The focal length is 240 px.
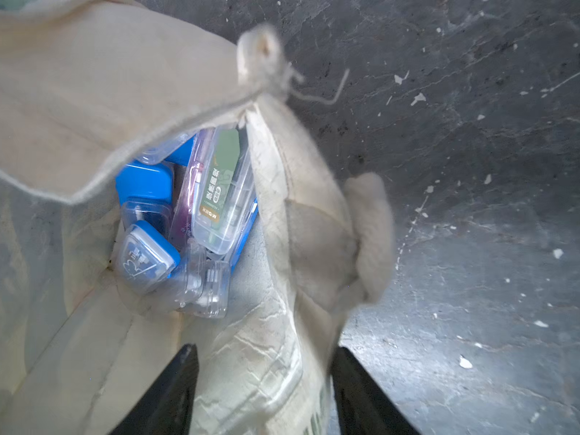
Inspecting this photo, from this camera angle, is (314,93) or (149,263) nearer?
(149,263)

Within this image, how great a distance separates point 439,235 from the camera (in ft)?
0.696

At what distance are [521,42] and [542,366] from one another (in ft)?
0.713

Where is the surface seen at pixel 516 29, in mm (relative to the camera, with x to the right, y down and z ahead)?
(166, -129, 196)

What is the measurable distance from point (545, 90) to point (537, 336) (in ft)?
0.535

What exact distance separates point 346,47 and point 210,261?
0.232 metres

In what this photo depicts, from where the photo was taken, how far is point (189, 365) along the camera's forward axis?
3.19 inches

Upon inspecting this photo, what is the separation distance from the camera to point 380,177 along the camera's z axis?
0.755ft

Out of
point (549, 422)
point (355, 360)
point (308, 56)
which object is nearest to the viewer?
point (355, 360)

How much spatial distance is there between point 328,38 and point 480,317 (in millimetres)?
268

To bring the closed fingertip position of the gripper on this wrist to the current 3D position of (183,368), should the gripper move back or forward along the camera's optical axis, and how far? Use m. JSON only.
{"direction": "back", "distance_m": 0.019}

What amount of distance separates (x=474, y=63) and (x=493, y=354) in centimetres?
20.9

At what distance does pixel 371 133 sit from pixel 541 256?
149 millimetres

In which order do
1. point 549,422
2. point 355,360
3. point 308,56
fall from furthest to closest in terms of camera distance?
point 308,56 → point 549,422 → point 355,360

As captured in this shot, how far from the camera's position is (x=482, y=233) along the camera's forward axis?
202 mm

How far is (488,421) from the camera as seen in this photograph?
19.8 cm

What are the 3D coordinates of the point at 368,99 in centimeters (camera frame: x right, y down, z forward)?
(7.2, -10.3, 23.5)

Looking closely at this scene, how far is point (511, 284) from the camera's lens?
0.194 metres

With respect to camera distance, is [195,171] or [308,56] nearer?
[195,171]

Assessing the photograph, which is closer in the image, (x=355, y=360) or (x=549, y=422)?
(x=355, y=360)

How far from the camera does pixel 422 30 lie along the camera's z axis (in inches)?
8.63

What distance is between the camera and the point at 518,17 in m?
0.195

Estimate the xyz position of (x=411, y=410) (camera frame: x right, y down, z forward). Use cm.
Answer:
(10.3, 15.4, 21.8)

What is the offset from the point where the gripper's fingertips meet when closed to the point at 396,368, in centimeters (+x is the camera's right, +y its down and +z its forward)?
(10.0, 7.3, 12.8)

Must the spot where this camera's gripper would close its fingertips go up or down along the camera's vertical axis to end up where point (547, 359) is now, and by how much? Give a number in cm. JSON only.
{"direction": "down", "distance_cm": 4.2}

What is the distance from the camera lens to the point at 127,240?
0.683 feet

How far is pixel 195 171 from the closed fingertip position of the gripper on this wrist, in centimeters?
15.7
